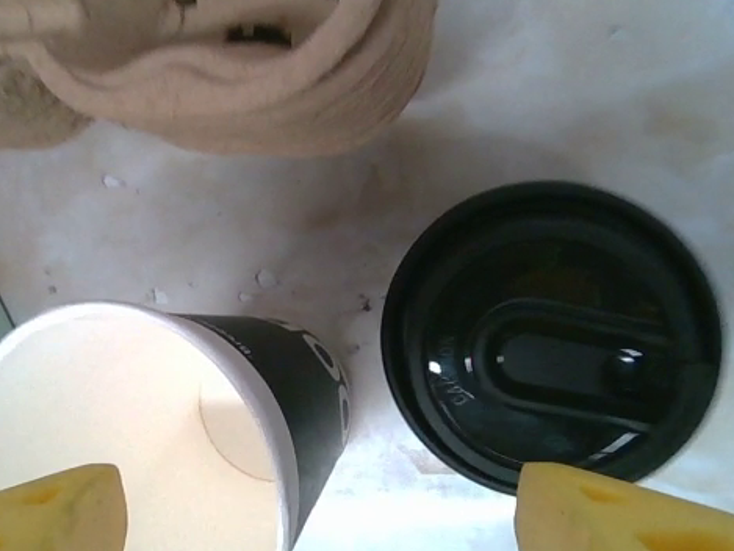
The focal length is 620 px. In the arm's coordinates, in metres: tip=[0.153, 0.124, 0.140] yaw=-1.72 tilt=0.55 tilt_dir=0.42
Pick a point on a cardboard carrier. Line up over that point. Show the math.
Cardboard carrier: pixel (176, 19)
Going straight down, the gripper lands at: (413, 387)
Gap right in the image ≈ -0.071 m
Gap up in the image ≈ 0.111 m
Image right, in the arm's axes = (cos(yaw), sin(yaw)) = (cos(-1.72), sin(-1.72)) = (-0.149, -0.989)
Image up, in the arm's axes = (-sin(yaw), cos(yaw)) = (0.989, -0.149)
Move = gap right × image right + gap up × image up = -0.071 × (-0.149, -0.989) + 0.111 × (0.989, -0.149) = (0.120, 0.054) m
New position = tip + move = (0.153, 0.124) + (0.120, 0.054) = (0.273, 0.178) m
Distance to move = √(0.120² + 0.054²) = 0.132 m
Lined up already (within 0.02 m)? 0.132 ≥ 0.02, so no
